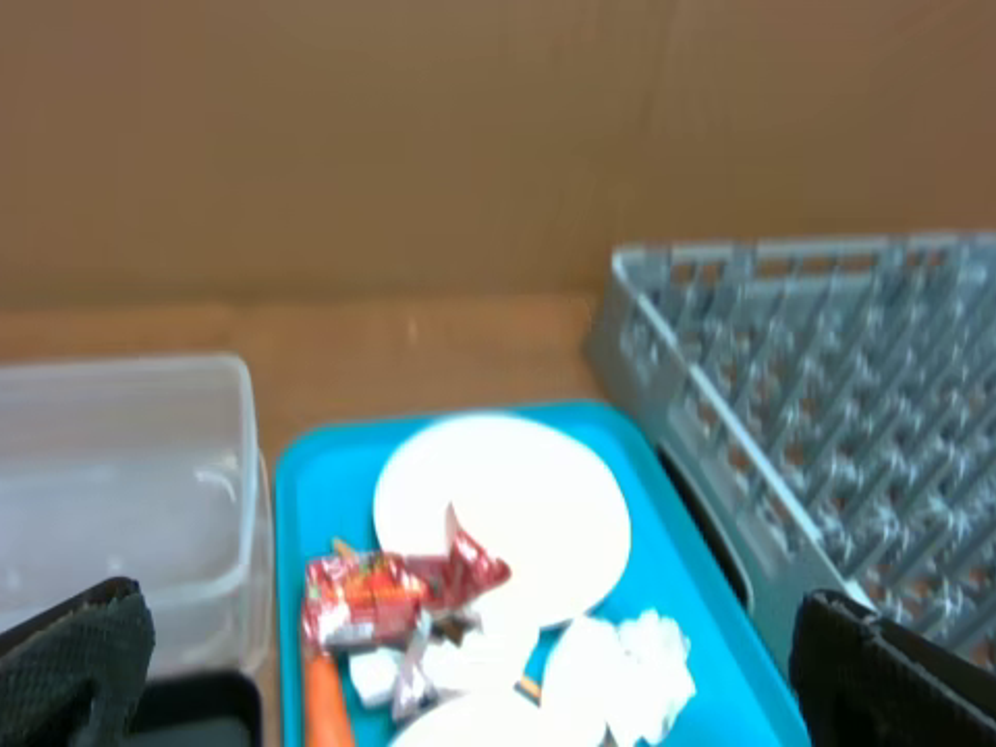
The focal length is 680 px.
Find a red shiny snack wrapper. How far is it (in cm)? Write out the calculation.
Pixel: (372, 590)
Endpoints: (301, 612), (506, 569)
Size in pixels = √((506 - 301)² + (612 - 569)²) = 209 px
True size ≈ 13.0 cm
Distance from the camera = focal length × true size / size in pixels = 680 × 13.0 / 209 = 42.3 cm
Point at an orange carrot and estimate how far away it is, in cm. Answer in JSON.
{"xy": [326, 704], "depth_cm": 37.4}
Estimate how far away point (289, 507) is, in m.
0.489
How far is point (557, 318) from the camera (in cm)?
71.6
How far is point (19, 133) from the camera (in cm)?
54.6
